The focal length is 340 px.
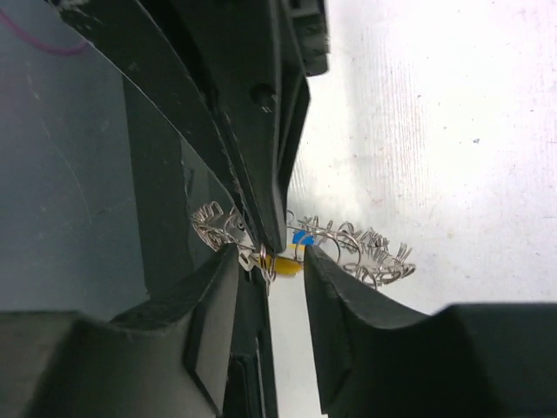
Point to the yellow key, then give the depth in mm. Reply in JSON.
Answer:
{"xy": [284, 265], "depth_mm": 169}

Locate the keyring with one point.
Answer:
(366, 254)

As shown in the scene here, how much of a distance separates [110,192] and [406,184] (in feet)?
1.15

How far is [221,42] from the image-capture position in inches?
3.50

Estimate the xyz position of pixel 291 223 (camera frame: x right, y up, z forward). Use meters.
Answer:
(0.017, -0.017, 0.376)

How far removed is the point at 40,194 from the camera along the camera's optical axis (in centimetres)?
45.9

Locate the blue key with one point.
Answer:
(301, 238)

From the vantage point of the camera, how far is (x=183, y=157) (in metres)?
0.40

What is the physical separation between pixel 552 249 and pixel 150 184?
427 millimetres

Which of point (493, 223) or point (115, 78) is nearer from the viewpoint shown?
point (493, 223)

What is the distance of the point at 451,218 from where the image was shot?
1.097ft

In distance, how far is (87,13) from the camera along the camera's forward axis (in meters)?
0.08

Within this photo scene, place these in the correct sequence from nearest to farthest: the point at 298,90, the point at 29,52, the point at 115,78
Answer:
the point at 298,90 → the point at 115,78 → the point at 29,52

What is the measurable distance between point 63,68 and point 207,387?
488 mm

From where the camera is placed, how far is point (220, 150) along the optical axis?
122 mm

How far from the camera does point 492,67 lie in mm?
316

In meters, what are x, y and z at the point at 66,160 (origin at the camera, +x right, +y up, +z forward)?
(-0.275, 0.062, 0.444)

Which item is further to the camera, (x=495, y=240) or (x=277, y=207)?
(x=495, y=240)

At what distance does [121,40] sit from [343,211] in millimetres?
298

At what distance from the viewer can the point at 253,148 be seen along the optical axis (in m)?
0.12
